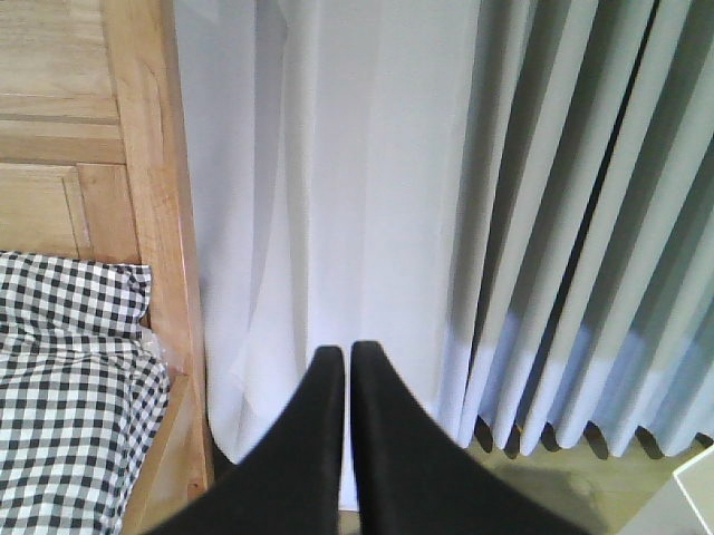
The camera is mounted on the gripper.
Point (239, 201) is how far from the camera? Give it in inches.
It's 33.8 inches away.
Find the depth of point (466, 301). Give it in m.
Looks like 1.031 metres.
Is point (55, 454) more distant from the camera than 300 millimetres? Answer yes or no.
Yes.
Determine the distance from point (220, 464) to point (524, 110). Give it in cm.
Roughly 85.7 centimetres in a straight line.
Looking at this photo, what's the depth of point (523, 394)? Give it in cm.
I'd estimate 120.2 centimetres.
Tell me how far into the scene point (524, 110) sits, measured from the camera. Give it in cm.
89.7 centimetres or so.
